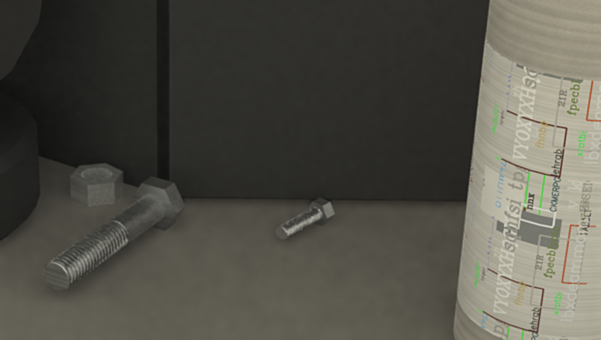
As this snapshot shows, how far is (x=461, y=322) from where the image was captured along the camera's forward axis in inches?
17.59

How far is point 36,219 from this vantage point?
0.522 meters

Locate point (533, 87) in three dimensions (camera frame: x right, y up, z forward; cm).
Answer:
(7.1, 2.5, 39.1)

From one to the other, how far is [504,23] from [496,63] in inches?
0.55

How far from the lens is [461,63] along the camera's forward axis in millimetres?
520

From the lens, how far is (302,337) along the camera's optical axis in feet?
1.483

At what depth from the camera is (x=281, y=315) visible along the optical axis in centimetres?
46.4

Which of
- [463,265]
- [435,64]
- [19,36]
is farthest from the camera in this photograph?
[435,64]

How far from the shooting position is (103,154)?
1.821ft

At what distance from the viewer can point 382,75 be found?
52.1 centimetres

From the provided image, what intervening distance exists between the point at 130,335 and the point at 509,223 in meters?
0.137

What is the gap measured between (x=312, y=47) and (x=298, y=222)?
7.0 centimetres

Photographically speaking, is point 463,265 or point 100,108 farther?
point 100,108

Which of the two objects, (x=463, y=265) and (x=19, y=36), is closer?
(x=463, y=265)

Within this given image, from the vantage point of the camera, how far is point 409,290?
0.484m

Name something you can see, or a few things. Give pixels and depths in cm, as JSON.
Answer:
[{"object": "nut", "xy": [96, 185], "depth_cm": 53.0}]

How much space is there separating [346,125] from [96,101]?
0.108 m

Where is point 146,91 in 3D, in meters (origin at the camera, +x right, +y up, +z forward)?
(-0.063, 0.032, 0.530)
